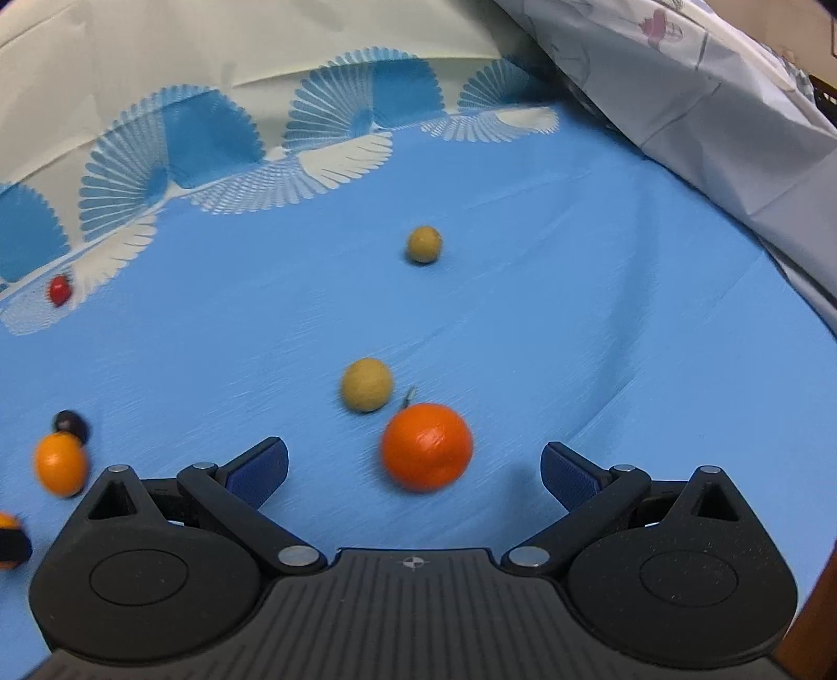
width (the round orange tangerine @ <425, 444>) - 0.036 meters
